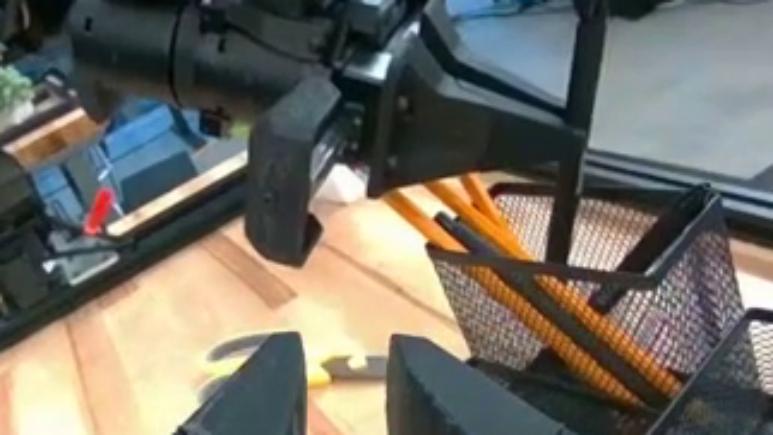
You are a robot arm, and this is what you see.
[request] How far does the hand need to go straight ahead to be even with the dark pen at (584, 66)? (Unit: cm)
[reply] Roughly 18.4 centimetres ahead of the tips.
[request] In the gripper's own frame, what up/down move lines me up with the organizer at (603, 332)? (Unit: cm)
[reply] It's 7.9 centimetres down in the gripper's frame.
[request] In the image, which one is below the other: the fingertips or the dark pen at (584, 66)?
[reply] In the image, the fingertips are below the dark pen at (584, 66).
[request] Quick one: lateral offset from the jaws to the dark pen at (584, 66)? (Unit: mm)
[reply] It's 96 millimetres right.
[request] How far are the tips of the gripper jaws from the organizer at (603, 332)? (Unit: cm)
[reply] 20.9 centimetres.
